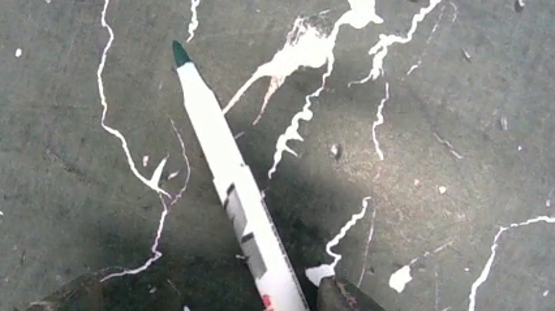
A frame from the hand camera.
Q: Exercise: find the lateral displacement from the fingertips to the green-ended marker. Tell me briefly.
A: Probably 0.7 cm right.
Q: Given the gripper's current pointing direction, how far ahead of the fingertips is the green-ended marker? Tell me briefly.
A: About 1.8 cm along the axis.
